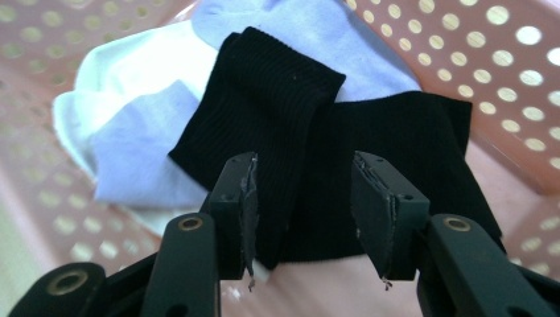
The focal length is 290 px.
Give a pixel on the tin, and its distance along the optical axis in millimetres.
I don't see a tin.
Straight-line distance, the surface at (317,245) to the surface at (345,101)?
95 mm.
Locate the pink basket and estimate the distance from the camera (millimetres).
(502,79), 142 mm
